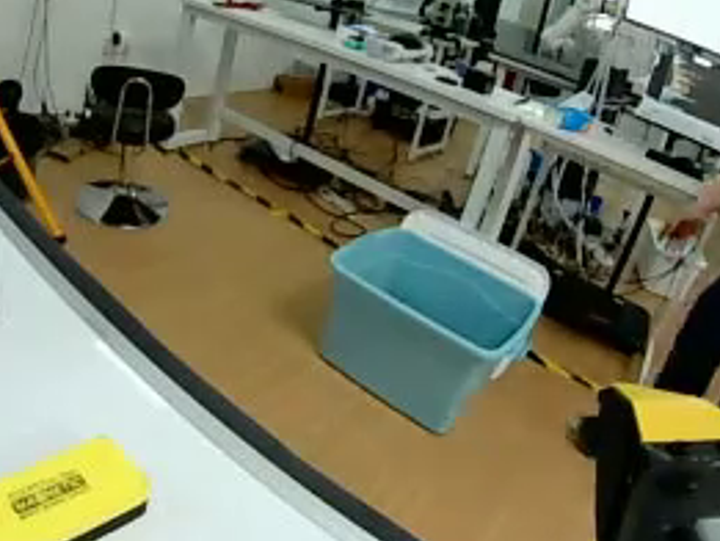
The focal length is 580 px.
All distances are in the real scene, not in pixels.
A straight line from point x=224, y=6 to point x=420, y=393 would be 6.0 feet long.
Measured from the camera, the closer of point x=257, y=100 and point x=51, y=81 is point x=51, y=81.
Depth-wise, of point x=224, y=6 and point x=481, y=368, the nearer is point x=481, y=368.
Measured from the camera, the farther of point x=420, y=393 and point x=20, y=48 is point x=20, y=48.
